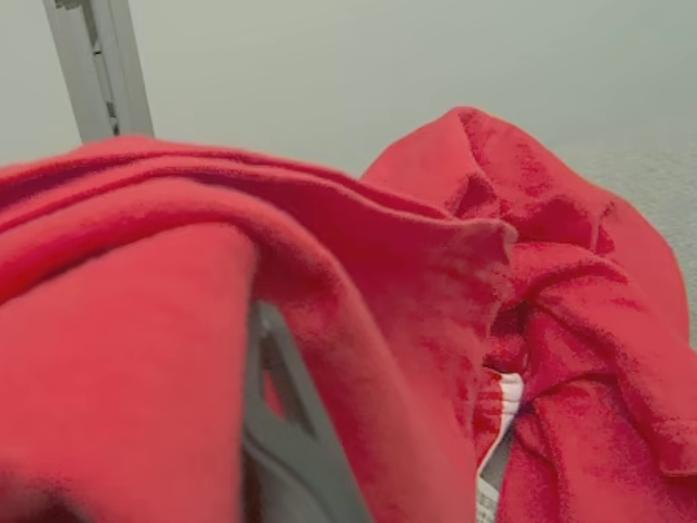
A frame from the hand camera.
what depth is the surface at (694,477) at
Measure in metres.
Estimated at 0.266 m.
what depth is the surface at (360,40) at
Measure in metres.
Estimated at 0.831 m.
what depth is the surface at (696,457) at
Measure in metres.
Estimated at 0.252 m.
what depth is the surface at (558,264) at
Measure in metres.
Estimated at 0.305 m.
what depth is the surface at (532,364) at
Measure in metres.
Estimated at 0.303 m.
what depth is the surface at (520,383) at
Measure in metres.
Estimated at 0.303 m.
